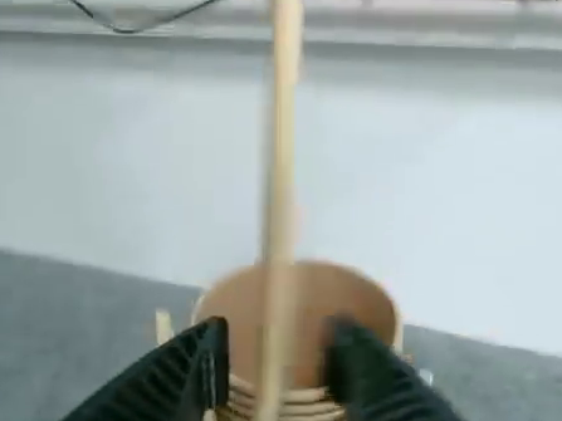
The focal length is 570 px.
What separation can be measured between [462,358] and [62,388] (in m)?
0.30

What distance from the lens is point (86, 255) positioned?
57.3 centimetres

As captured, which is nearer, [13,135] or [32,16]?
[32,16]

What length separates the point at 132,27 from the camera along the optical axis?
1.425 ft

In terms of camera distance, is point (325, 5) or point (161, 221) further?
point (161, 221)

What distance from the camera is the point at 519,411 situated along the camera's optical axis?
1.273ft

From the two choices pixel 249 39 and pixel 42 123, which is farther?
pixel 42 123

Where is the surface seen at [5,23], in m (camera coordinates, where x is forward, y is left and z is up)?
(0.464, 0.225, 0.153)

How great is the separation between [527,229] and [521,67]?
0.382ft

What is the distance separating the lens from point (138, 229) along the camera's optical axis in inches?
21.21

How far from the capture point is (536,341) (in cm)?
44.8

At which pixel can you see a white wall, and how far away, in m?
[42, 137], 0.531 m

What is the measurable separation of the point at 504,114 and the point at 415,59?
7.1cm

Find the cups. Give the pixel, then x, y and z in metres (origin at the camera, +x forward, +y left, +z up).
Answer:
(356, 307), at (0.225, -0.030, -0.039)

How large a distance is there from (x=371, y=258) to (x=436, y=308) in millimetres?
67

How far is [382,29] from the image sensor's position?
0.38 m

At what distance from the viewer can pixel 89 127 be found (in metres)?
0.51

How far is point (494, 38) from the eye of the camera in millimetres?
358

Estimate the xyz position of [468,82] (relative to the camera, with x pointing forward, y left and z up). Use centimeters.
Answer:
(39.3, -12.7, 8.7)
